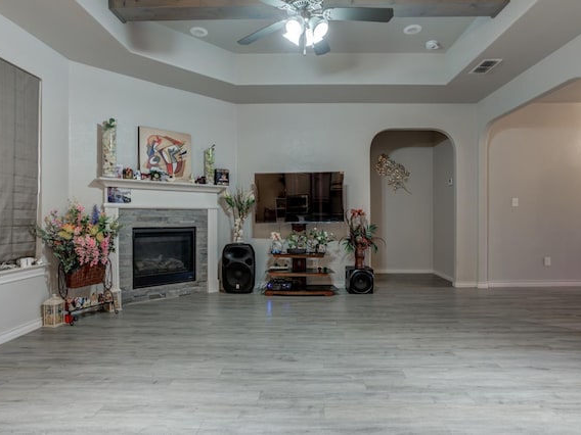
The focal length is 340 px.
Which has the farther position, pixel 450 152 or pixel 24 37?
pixel 450 152

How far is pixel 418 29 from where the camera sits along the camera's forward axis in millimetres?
3682

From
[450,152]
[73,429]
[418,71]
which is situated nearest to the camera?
[73,429]

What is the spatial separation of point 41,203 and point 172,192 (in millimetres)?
1414

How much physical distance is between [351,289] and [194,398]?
2916mm

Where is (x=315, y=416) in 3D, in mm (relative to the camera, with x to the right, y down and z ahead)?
(129, 1017, 1741)

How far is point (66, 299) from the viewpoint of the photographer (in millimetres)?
3384

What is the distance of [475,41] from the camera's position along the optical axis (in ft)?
11.5

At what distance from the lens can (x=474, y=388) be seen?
1991 mm

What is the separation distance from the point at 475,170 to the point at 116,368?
195 inches

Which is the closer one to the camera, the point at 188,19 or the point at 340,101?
the point at 188,19

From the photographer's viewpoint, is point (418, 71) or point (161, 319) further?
point (418, 71)

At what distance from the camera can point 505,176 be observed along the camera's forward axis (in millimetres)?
4895

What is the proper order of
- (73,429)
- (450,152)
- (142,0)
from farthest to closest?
1. (450,152)
2. (142,0)
3. (73,429)

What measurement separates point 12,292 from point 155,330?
4.07 feet

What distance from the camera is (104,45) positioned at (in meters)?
3.36

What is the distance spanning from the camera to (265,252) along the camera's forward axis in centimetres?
500

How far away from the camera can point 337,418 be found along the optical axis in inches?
67.8

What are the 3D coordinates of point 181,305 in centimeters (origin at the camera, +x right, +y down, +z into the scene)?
(-126, 103, 399)

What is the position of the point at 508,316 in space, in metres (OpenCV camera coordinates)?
(2.23, 1.01, 3.44)

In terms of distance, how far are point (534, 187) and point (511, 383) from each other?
386cm

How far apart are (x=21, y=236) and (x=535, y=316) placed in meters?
4.99

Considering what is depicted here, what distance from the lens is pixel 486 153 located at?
4870 millimetres
